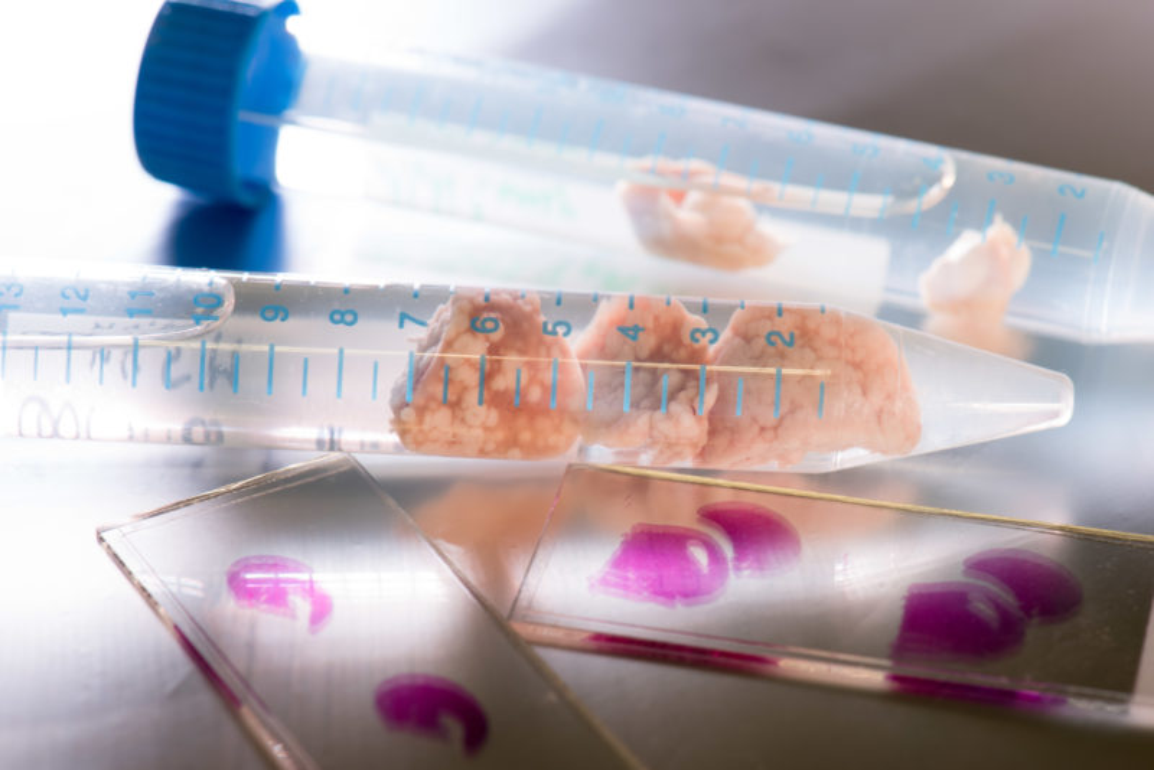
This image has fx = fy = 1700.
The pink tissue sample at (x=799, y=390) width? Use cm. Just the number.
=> 1.7
